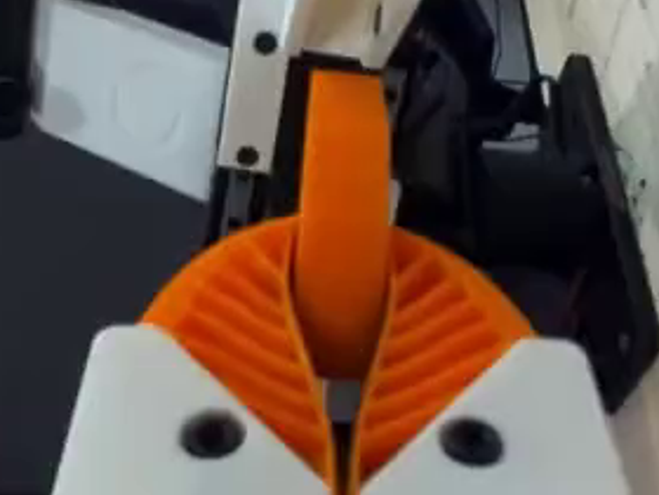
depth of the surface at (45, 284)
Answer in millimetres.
Approximately 2355 millimetres.
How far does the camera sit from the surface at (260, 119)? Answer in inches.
I'd say 12 inches.
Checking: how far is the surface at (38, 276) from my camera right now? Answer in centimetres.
I'd say 237 centimetres.
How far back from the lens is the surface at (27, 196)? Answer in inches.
About 99 inches from the camera.
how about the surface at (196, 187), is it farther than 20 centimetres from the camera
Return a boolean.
true
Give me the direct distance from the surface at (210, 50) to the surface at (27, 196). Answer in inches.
Somewhere around 93 inches.
